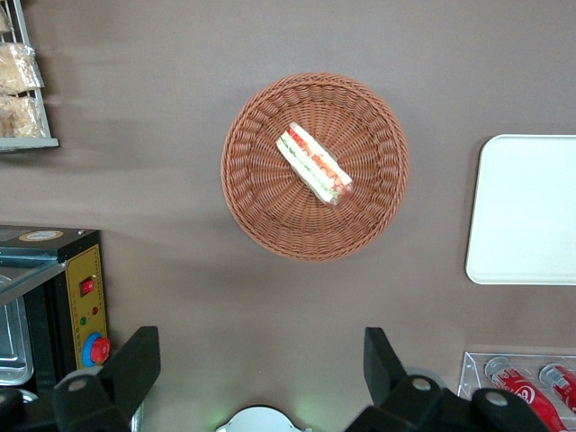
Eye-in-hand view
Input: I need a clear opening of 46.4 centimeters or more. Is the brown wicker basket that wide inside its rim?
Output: No
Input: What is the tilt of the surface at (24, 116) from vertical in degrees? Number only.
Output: 78
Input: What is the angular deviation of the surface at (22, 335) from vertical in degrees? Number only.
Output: 64
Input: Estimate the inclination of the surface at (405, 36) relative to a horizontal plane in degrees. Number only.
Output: 0
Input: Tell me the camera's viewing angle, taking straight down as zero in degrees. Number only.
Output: 13
